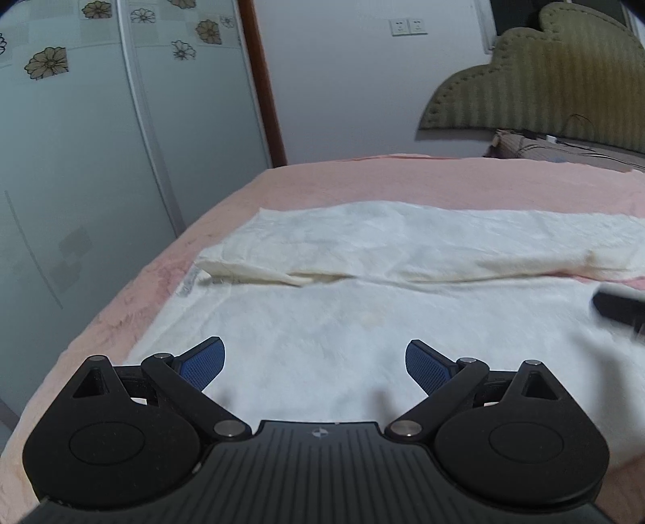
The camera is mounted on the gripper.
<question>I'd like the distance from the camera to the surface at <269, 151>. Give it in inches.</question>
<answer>About 64.6 inches from the camera.</answer>
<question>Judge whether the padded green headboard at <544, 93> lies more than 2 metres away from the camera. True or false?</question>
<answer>False</answer>
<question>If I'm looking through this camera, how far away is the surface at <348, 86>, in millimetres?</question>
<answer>It's roughly 1378 millimetres from the lens.</answer>
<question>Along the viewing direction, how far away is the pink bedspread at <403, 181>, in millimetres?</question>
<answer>588 millimetres or so.</answer>
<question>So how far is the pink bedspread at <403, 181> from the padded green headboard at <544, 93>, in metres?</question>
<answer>Somewhere around 1.250 metres.</answer>
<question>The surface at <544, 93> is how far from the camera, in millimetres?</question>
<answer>Looks like 995 millimetres.</answer>
